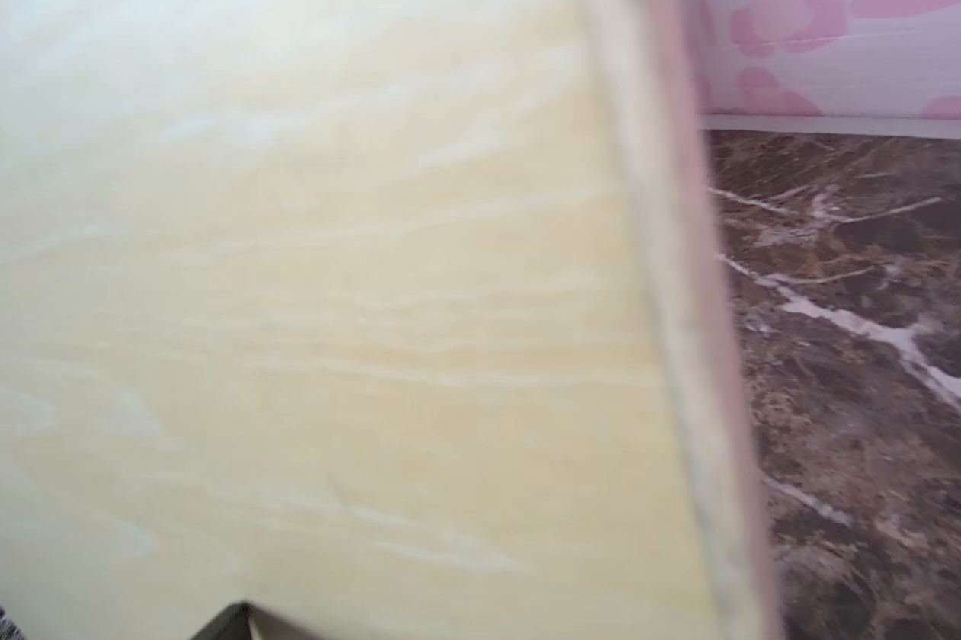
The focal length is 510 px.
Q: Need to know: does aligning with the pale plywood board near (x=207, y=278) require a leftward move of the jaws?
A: yes
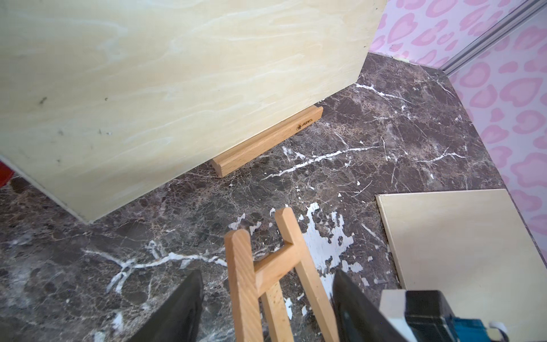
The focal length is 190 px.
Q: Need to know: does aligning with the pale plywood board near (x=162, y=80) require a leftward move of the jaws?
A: yes
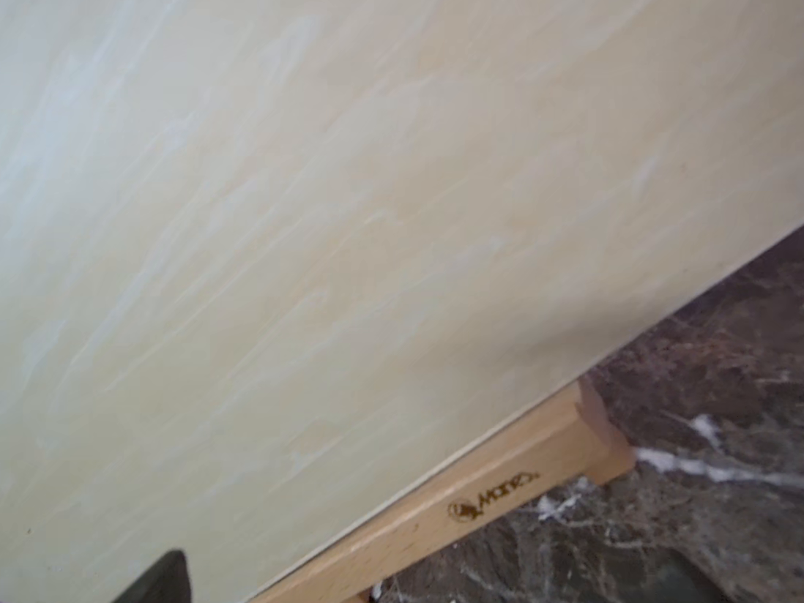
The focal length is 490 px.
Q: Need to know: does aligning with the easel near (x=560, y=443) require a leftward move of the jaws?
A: no
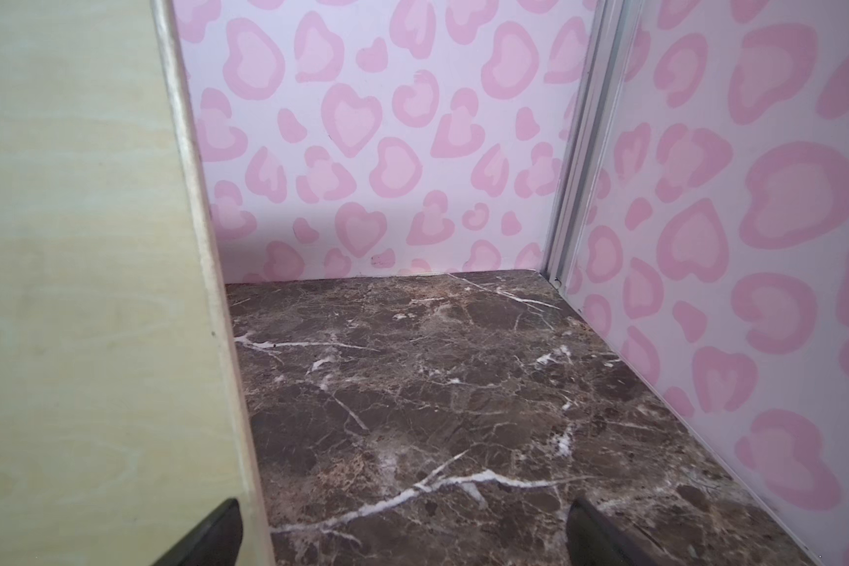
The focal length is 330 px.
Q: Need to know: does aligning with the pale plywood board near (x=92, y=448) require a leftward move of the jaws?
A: yes
